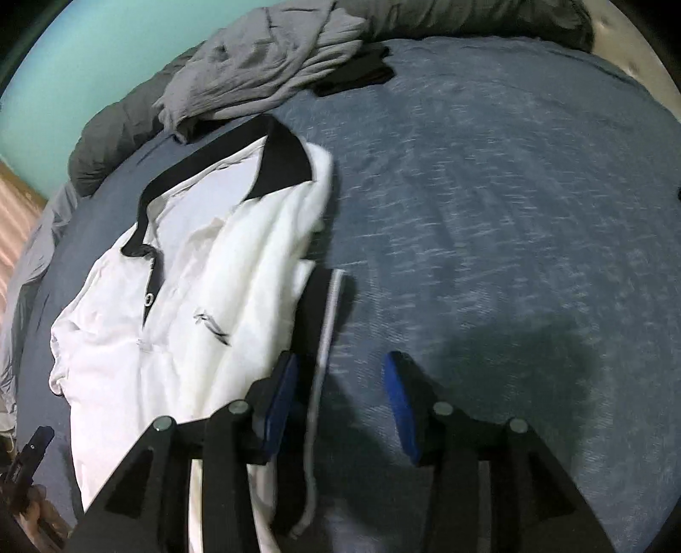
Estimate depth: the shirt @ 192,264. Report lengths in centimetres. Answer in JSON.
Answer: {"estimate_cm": 17.2}
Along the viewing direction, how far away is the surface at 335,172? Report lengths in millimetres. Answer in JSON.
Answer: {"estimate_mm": 189}
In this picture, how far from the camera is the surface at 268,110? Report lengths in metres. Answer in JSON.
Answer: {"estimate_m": 0.318}
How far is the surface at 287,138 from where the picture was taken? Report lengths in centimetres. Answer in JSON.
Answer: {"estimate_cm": 20.0}
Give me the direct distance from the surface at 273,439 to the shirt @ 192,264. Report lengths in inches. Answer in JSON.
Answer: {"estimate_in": 5.9}
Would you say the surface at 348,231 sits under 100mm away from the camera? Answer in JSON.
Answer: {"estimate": false}
